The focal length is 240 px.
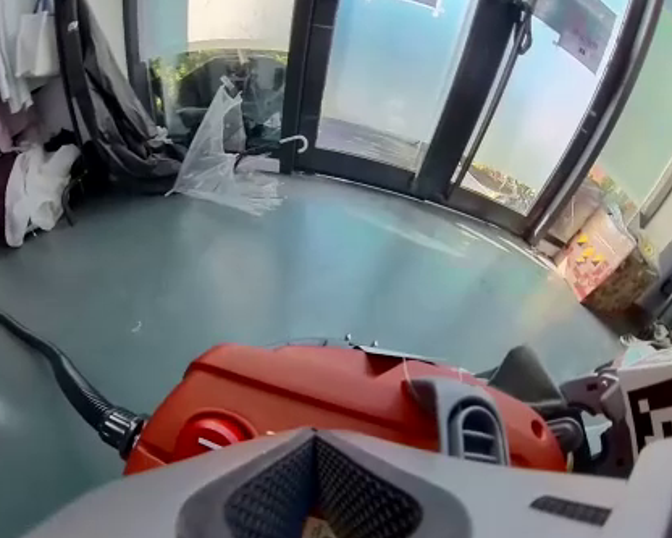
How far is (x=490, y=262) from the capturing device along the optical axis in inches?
46.69

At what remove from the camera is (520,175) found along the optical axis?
1.340 metres

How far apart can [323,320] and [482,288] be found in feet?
2.470

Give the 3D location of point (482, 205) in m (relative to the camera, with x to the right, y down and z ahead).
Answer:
(0.942, -0.432, 1.493)

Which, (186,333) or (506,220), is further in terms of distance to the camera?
(506,220)

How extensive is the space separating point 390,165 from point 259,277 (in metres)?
1.052

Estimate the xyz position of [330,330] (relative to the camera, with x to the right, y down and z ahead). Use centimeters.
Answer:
(-1.5, 17.1, 66.4)

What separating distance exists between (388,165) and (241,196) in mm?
835

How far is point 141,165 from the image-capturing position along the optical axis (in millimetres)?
907

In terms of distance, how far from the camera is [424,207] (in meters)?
1.443

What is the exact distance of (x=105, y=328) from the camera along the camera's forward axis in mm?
498

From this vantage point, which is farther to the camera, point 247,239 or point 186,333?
point 247,239

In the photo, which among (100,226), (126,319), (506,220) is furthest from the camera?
(506,220)

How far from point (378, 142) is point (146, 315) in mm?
1369

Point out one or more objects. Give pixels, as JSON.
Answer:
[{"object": "black corded hose", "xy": [75, 382]}]

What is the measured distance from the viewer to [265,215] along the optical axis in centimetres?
101.4

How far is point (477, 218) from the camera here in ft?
5.087

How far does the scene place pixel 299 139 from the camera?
3.513 ft
